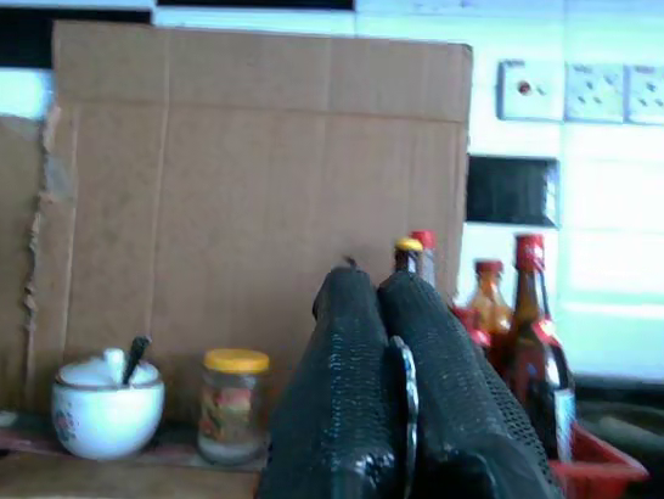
Prompt: Estimate how far from the lens point (528, 222) is. (Unit: inches)
Response: 26.2 in

Prompt: Point (27, 111) is how far from the camera (inches)?
Response: 27.1 in

Prompt: Let me know the depth of point (375, 127). (Unit: inches)
Response: 26.0 in

Prompt: Point (369, 198) and point (603, 298): distance (inches)?
Response: 13.5 in

Prompt: distance point (375, 127) and point (27, 111)
(Unit: inches)
Response: 19.2 in

Prompt: Taking 30 in as the threshold, is point (201, 463) beyond it from the camera?
Response: No

